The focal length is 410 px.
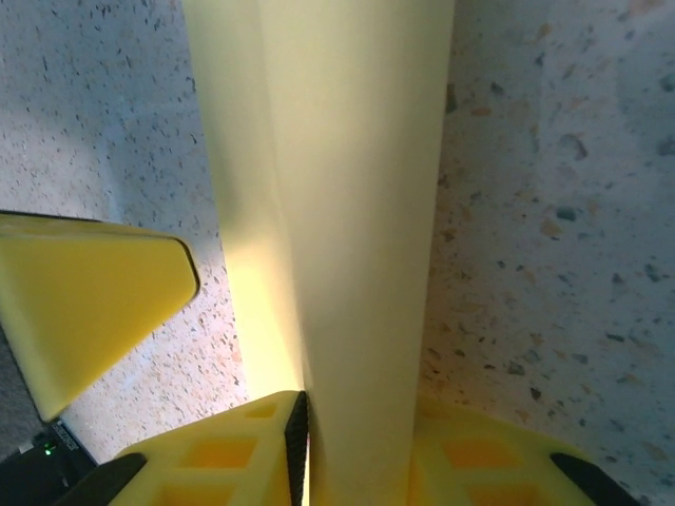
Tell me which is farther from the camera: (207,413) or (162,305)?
(207,413)

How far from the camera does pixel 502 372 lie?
82mm

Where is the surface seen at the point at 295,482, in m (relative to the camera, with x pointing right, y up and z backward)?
(-0.009, -0.044, -0.081)

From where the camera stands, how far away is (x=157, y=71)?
0.410 ft

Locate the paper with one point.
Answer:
[359, 211]

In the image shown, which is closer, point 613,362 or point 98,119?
point 613,362

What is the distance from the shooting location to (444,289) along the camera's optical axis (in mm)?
84

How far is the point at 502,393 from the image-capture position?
0.273ft

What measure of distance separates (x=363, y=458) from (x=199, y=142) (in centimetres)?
9.7

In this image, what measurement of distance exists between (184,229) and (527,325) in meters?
0.113

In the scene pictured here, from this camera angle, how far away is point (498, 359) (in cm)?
8.2

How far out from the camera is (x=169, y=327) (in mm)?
173

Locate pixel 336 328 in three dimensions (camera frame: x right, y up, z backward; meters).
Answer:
(0.000, -0.012, -0.070)

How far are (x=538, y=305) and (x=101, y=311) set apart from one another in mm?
83

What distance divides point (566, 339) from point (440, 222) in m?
0.031

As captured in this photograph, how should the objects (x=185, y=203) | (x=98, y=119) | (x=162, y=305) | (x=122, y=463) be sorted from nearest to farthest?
1. (x=122, y=463)
2. (x=162, y=305)
3. (x=185, y=203)
4. (x=98, y=119)

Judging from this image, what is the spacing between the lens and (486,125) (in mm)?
70

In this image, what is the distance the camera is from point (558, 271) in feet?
0.229
